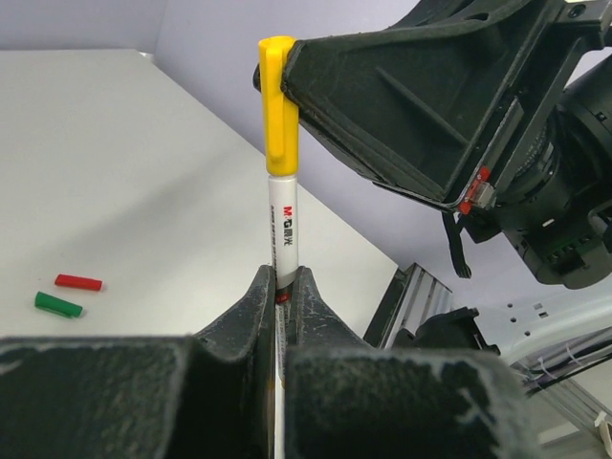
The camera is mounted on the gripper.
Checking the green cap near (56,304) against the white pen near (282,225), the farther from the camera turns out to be the green cap.
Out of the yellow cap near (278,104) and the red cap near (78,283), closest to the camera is the yellow cap.
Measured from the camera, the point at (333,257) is 63.3 centimetres away.
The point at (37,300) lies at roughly 34.9 centimetres from the camera.
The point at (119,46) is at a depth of 74.7 centimetres.
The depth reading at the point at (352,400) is 3.2 centimetres.
